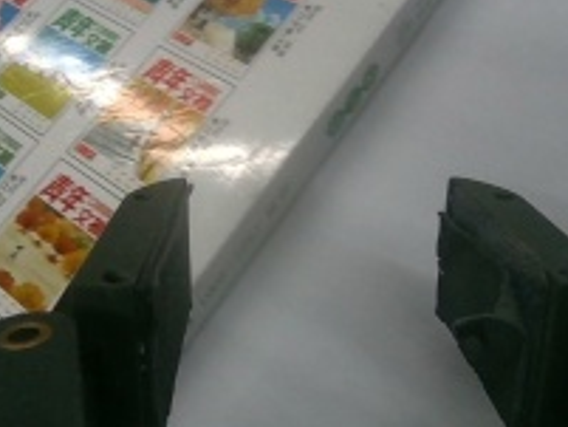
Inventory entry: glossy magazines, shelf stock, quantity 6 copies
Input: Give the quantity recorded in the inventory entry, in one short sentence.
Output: The recorded quantity is 6 copies.
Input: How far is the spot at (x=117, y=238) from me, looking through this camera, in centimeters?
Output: 7.9
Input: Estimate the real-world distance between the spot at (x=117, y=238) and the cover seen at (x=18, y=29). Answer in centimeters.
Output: 10.5
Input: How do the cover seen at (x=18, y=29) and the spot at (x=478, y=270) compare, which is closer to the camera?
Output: spot at (x=478, y=270)
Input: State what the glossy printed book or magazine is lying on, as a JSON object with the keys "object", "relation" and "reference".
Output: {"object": "glossy printed book or magazine", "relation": "on", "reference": "white surface"}
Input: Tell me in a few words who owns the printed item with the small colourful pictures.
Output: Can't tell from the photo.
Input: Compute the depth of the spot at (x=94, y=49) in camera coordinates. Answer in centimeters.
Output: 15.1
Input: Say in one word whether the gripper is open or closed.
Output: Open
